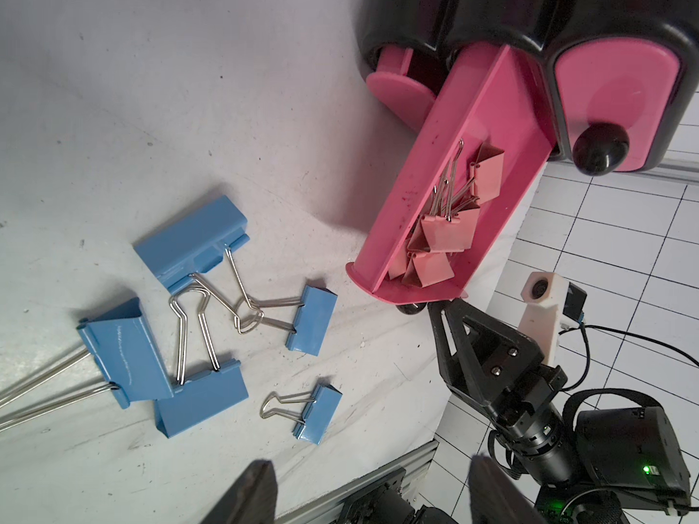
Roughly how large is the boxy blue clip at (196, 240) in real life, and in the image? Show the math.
True span ≈ 5.2 cm
Edge pixels: (152, 272), (239, 210)
Span in the image = √((239 - 152)² + (272 - 210)²) = 107 px
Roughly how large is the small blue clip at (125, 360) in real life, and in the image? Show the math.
True span ≈ 5.0 cm
Edge pixels: (107, 312), (140, 400)
Span in the image = √((140 - 107)² + (400 - 312)²) = 94 px
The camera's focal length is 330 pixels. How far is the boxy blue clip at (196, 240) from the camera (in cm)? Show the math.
Depth = focal length × true span / span in the image = 330 × 5.2 / 107 = 16.0 cm
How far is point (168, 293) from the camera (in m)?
0.181
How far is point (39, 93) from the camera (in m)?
0.119
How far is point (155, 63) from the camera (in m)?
0.143
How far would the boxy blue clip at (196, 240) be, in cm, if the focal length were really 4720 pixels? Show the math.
Depth = focal length × true span / span in the image = 4720 × 5.2 / 107 = 229.4 cm
